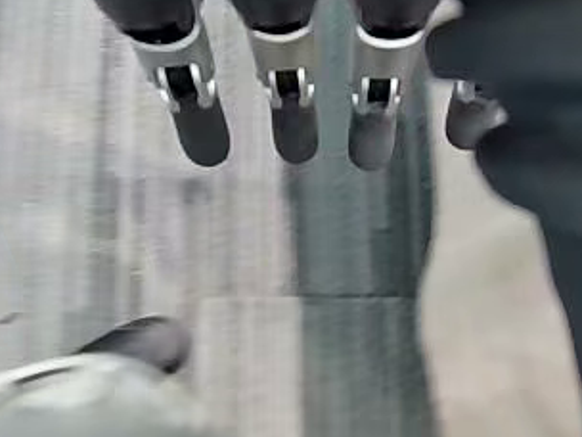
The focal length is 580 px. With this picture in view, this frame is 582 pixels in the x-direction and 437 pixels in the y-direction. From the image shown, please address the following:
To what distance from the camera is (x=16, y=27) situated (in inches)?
22.45

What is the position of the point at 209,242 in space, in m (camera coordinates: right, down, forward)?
(-0.080, 0.023, 0.579)

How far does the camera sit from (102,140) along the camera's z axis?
0.57 metres

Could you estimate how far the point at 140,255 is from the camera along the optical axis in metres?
0.57

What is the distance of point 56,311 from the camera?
1.805ft

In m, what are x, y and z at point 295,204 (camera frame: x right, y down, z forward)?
(0.005, -0.015, 0.597)

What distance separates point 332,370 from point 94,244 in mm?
263

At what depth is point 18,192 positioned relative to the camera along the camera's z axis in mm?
554

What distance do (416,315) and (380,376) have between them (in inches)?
2.88

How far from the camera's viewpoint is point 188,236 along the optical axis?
1.890ft

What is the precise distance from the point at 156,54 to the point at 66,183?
46.6 cm

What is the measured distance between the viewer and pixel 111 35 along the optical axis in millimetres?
585

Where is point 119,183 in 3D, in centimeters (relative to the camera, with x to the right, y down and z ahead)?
(-16.6, -3.5, 57.0)

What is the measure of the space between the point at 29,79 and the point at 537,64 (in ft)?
1.94

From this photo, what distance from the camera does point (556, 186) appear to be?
0.06m

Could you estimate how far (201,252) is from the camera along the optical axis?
0.58 m
